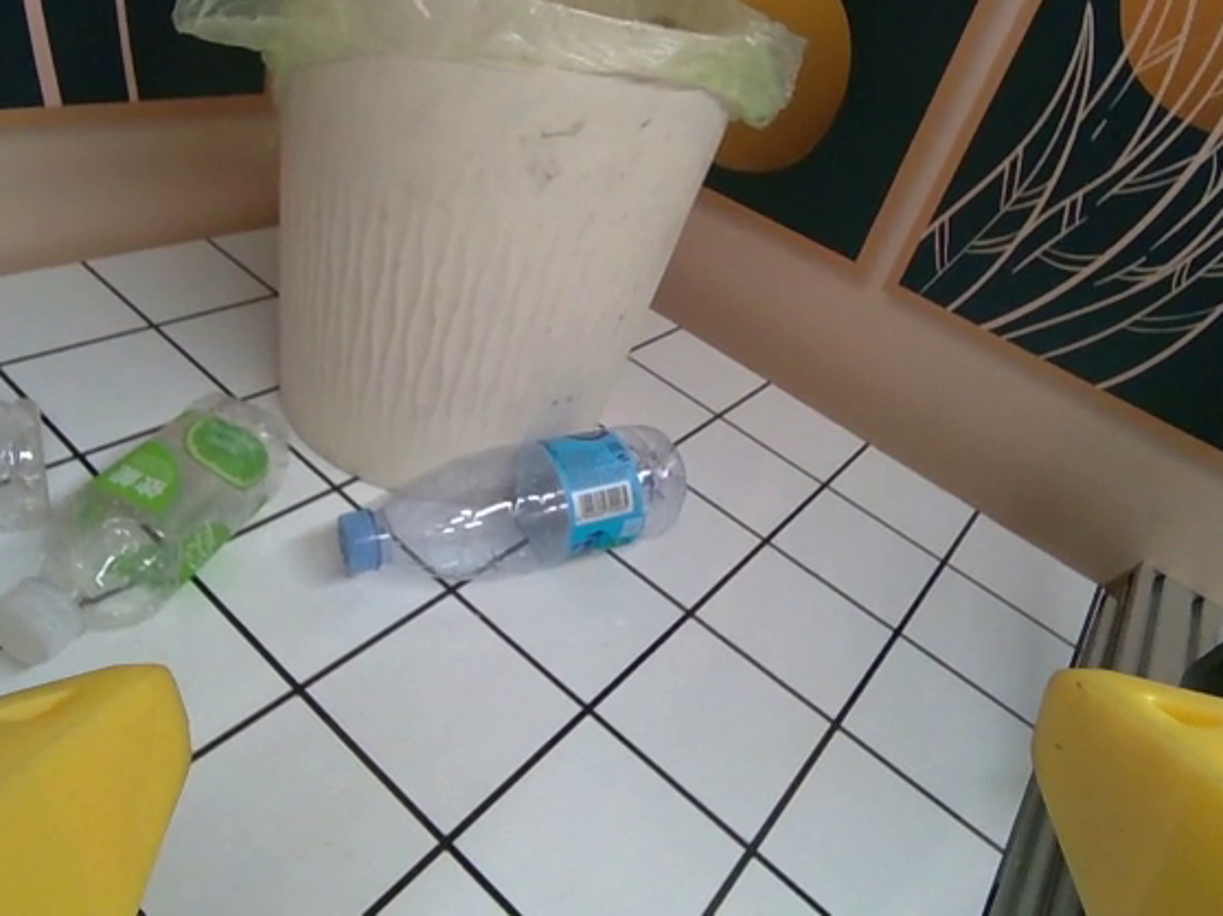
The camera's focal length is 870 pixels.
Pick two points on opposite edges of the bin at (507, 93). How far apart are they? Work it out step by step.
Physical span: about 27.7 cm
Edges: (176, 19), (649, 299)
Span in pixels = sqrt((649 - 176)^2 + (299 - 19)^2) = 550 px
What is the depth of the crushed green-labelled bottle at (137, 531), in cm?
39.6
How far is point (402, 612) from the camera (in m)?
0.457
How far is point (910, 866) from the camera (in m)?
0.413
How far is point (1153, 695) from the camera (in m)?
0.082
